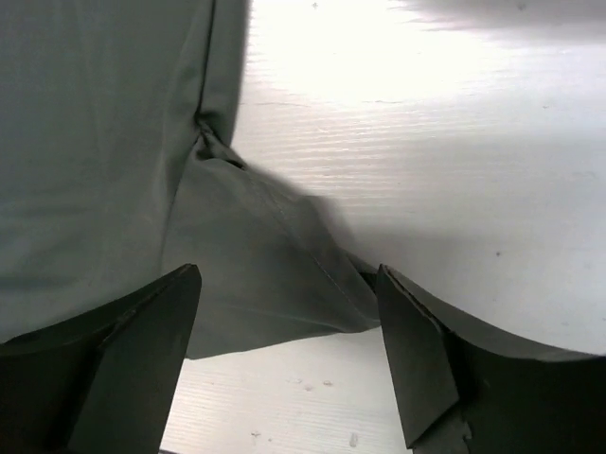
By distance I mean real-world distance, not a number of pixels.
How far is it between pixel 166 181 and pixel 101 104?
2.37 inches

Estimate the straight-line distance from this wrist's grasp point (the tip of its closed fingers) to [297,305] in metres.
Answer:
0.09

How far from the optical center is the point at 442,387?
8.0 cm

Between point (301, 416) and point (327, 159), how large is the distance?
190mm

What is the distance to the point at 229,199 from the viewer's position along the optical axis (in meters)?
0.22

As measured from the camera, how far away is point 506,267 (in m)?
0.19

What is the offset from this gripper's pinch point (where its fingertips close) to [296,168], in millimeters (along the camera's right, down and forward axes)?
(3, -52, 56)

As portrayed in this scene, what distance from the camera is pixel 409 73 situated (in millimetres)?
173

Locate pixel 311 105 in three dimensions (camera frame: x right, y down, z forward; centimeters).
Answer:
(0.4, -6.6, 19.1)

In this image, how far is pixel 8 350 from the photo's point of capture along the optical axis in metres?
0.06

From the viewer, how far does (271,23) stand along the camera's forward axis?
0.18 metres

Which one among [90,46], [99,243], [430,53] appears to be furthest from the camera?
[99,243]

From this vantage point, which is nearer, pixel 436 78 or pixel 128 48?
pixel 436 78

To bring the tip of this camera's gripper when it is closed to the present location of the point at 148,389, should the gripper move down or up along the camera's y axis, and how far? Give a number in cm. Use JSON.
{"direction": "down", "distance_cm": 2.6}

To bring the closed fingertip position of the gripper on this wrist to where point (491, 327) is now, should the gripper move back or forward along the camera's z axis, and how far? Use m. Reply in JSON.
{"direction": "back", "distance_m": 0.064}

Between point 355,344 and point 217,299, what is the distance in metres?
0.10

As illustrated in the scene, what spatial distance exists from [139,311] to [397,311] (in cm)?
7.6

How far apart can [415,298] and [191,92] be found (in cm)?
16.9

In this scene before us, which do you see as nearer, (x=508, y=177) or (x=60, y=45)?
(x=508, y=177)

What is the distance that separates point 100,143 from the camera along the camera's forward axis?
0.23 metres

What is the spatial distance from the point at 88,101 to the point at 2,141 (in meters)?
0.09

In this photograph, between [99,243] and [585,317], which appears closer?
[585,317]

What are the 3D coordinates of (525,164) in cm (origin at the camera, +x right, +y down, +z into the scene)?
(10.5, -3.2, 17.3)

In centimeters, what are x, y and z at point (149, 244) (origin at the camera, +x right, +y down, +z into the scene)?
(-10.6, 0.8, 25.4)

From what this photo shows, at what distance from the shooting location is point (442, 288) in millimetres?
206

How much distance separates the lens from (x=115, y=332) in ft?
0.27

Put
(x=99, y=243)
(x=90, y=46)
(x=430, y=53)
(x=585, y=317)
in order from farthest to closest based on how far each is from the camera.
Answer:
(x=99, y=243), (x=90, y=46), (x=585, y=317), (x=430, y=53)
